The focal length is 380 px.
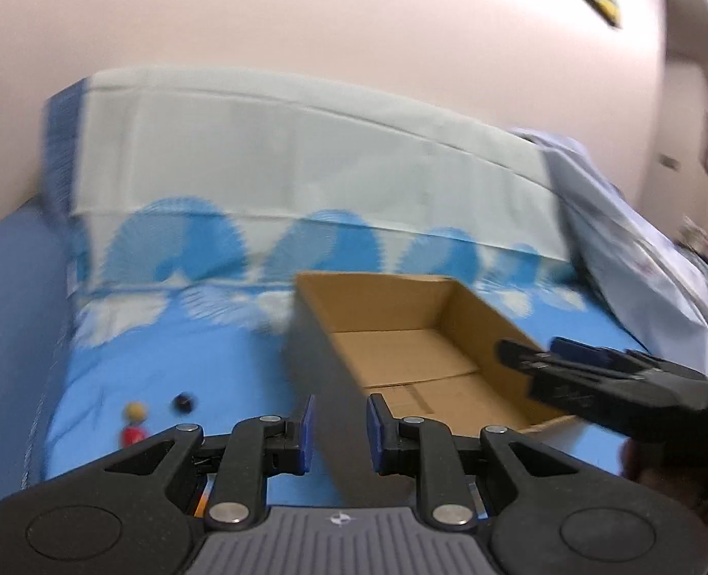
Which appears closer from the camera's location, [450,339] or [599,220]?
[450,339]

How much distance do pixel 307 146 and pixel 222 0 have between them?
0.42 metres

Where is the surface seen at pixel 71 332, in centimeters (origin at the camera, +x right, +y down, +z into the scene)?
(-44.6, 6.5, 47.9)

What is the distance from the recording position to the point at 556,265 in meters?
1.13

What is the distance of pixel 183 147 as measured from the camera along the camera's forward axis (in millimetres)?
582

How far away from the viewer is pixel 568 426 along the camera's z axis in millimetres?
349

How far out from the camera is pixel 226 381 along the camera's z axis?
48.1 cm

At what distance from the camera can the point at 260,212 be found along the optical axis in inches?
26.70

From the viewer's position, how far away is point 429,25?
841 mm

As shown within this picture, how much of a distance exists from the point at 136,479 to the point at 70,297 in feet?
1.94

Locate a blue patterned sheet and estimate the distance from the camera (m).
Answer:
(175,363), 0.484 m

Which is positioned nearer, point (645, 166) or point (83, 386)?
point (83, 386)

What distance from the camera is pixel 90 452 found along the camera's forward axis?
308 millimetres

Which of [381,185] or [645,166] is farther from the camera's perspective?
[645,166]

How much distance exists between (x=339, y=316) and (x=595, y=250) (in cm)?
96.1

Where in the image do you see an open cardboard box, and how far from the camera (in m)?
(405, 347), 0.603 m

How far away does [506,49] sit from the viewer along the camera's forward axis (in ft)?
3.18

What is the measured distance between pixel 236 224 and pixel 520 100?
100.2 cm

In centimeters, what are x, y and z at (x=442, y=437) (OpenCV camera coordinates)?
(2.3, 3.8, 9.1)
